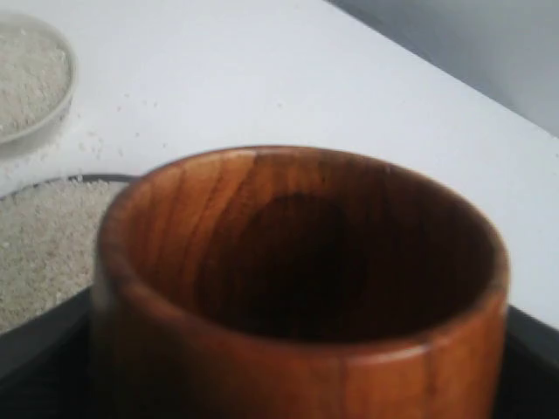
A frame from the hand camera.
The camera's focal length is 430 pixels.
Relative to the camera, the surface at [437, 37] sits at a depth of 511mm.
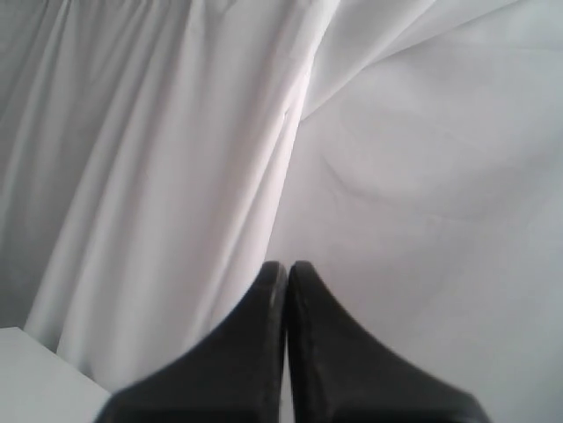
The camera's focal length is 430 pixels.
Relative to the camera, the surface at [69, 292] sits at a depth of 990mm.
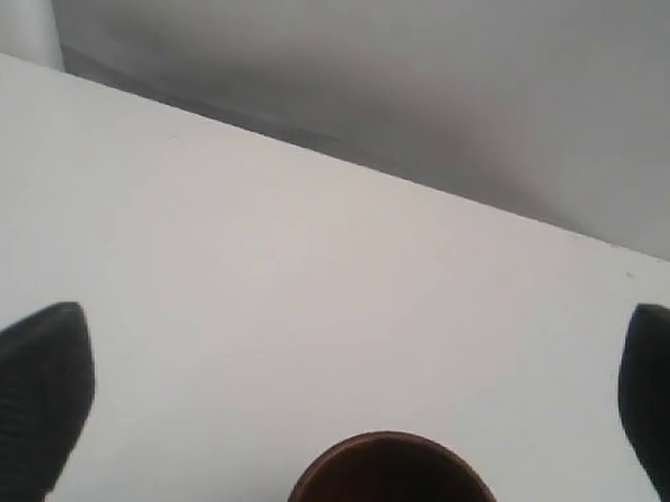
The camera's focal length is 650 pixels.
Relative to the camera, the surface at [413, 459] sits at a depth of 220mm.
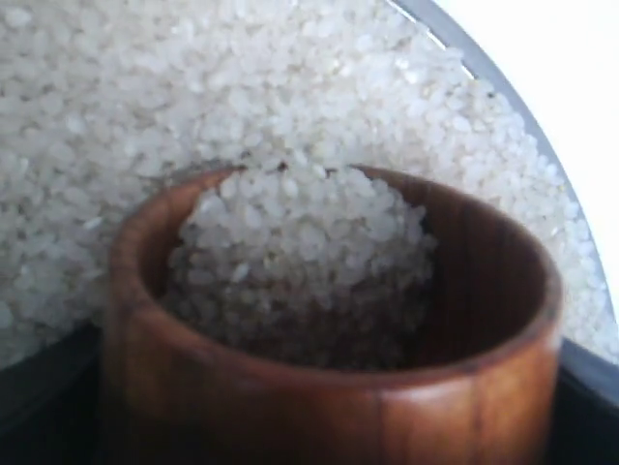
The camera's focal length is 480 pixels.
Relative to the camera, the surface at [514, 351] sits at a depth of 66mm.
